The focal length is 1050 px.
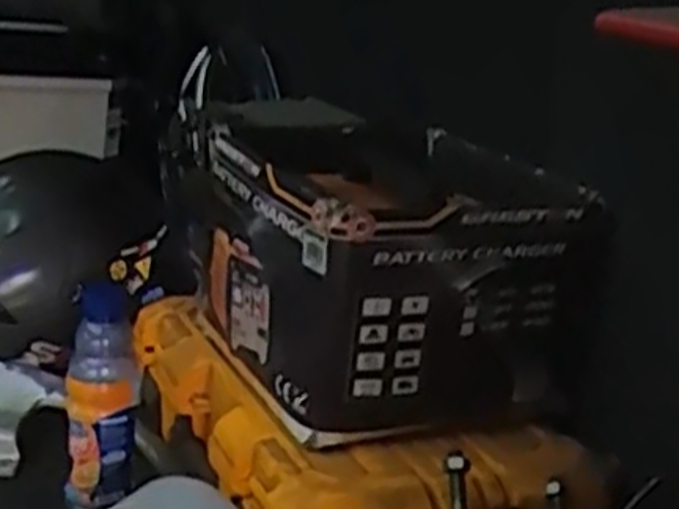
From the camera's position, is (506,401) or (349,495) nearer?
(349,495)

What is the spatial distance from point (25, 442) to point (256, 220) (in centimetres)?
35.1

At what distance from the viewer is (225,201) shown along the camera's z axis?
101.0 centimetres

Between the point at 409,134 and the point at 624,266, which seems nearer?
the point at 624,266

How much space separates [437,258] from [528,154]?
25.3cm

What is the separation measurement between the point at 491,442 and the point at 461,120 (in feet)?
1.26

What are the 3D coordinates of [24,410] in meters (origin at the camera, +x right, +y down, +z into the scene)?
(-0.325, 0.162, 1.067)

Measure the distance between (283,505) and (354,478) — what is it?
0.06 meters

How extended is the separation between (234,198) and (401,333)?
0.23 m

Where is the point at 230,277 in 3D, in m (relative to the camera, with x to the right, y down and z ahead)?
(-0.103, 0.022, 0.983)

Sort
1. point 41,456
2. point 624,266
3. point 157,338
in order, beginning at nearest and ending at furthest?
point 624,266 → point 41,456 → point 157,338

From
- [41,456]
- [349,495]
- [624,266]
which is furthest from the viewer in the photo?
[41,456]

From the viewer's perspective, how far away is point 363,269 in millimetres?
826

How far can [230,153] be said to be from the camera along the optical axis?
1005 mm

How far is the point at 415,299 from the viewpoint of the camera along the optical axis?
85.1 centimetres

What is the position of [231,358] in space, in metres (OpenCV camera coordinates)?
(-0.103, 0.101, 1.002)

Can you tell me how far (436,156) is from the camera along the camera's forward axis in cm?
113.2

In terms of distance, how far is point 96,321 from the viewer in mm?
894

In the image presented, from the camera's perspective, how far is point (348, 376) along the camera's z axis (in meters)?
0.85

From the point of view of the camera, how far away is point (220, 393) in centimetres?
100.8

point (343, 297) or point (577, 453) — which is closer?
point (343, 297)

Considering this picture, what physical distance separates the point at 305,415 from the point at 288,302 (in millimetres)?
96

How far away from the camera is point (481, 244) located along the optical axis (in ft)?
2.84
